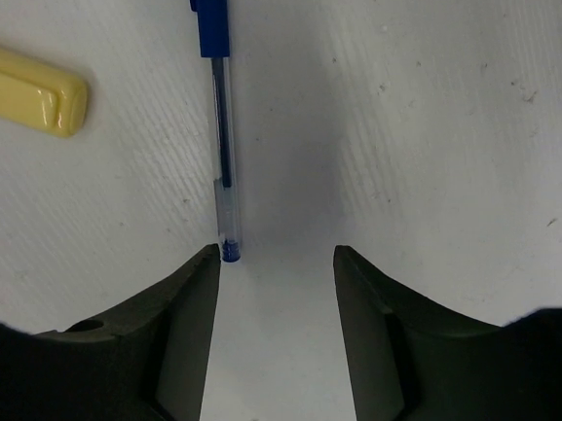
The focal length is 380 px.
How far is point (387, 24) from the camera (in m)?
0.136
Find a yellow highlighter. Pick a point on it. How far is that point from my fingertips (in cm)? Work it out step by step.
Where the fingertips would meet: pixel (275, 254), depth ≈ 14.9 cm
Yellow highlighter: pixel (8, 85), depth ≈ 12.7 cm
Ahead = object depth − fingertip depth = 12.7 − 14.9 = -2.2 cm
Right of the fingertips ≈ -8.9 cm
Down from the fingertips ≈ -6.0 cm
Distance = √(ahead² + right² + down²) = √((-2.2)² + (-8.9)² + (-6.0)²) = 11.0 cm
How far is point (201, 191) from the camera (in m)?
0.160
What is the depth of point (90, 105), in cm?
14.4
